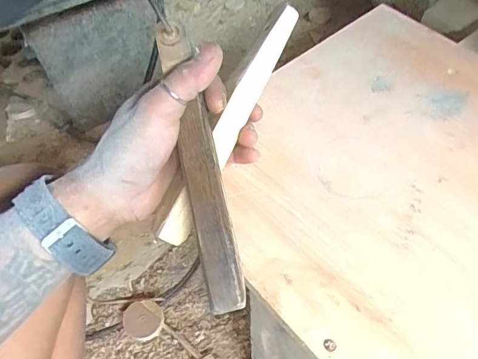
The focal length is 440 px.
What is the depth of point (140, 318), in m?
0.579
